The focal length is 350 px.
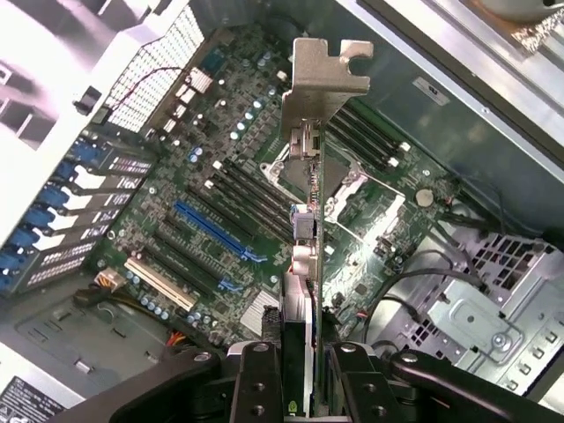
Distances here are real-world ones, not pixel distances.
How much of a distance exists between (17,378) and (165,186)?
0.209 m

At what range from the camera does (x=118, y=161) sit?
288mm

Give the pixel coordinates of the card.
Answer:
(304, 265)

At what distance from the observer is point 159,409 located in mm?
84

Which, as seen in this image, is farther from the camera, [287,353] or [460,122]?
[460,122]

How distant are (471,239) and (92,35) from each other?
1.601 feet

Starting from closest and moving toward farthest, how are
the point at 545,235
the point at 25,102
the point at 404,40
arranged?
the point at 404,40
the point at 545,235
the point at 25,102

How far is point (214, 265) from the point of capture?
1.260ft

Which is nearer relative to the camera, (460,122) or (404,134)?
(460,122)

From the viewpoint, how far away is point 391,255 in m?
0.386

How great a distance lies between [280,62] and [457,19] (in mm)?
214

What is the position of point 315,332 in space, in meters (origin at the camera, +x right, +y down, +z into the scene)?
(0.013, 0.043, 0.128)

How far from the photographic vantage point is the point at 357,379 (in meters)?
0.086

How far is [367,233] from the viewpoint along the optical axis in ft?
1.252

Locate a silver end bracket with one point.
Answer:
(319, 88)

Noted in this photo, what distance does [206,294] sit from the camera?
1.238 feet

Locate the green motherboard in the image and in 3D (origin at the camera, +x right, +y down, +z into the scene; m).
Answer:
(177, 176), at (-0.113, -0.042, 0.377)

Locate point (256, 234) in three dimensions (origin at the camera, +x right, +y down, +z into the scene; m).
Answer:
(-0.028, 0.021, 0.381)

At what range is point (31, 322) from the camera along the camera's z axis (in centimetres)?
27.3

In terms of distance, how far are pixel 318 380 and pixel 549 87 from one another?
1.500 feet
